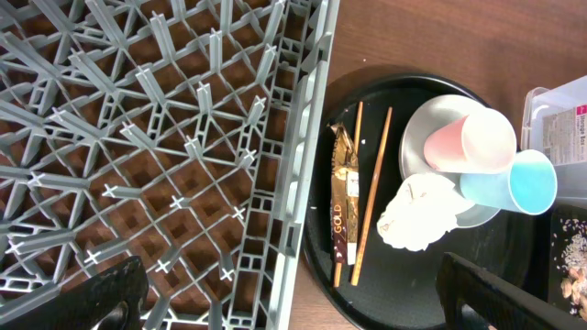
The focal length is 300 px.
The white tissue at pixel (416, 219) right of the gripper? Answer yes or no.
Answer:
yes
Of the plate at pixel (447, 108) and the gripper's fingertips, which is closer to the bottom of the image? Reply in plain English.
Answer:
The gripper's fingertips are nearer the bottom of the image than the plate at pixel (447, 108).
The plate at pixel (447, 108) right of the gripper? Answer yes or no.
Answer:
yes
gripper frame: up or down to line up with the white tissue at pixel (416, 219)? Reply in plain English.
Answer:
It's down.
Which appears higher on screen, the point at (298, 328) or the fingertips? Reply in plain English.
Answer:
The fingertips are higher in the 2D image.
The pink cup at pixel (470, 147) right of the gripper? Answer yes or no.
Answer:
yes
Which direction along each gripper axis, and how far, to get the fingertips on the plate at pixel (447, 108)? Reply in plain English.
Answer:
In the end effector's own frame, reaching the plate at pixel (447, 108) takes a move of 216 mm right, 40 mm down and 342 mm forward.
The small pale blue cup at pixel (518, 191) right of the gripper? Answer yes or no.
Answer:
yes
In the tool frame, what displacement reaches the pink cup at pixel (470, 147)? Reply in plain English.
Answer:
Shift 200 mm right, 57 mm down and 241 mm forward.
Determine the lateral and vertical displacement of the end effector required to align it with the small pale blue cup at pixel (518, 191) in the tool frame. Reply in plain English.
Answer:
It's 276 mm right and 116 mm down.
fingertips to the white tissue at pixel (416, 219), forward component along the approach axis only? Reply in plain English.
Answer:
That'd be 217 mm.
